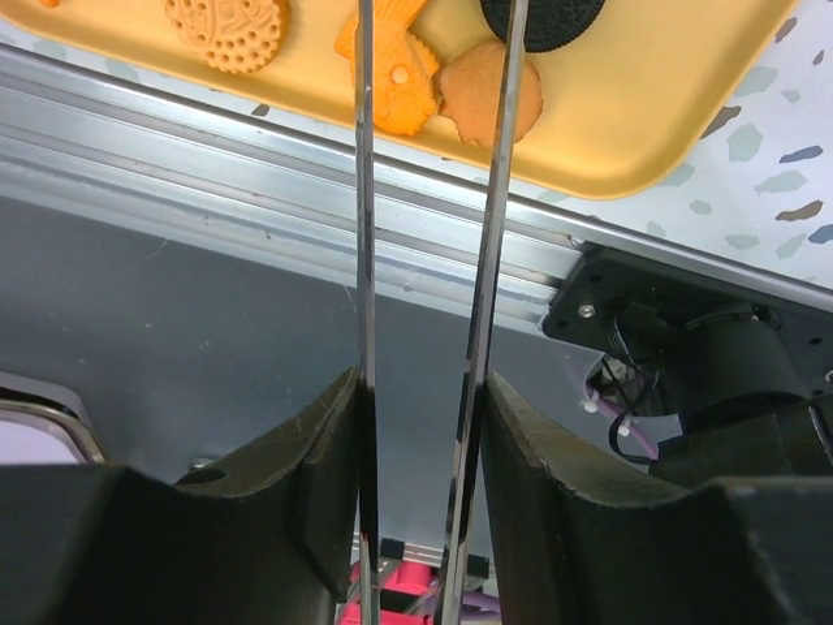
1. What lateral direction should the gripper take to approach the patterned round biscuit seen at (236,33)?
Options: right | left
left
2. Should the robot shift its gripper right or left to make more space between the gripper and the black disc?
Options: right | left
left
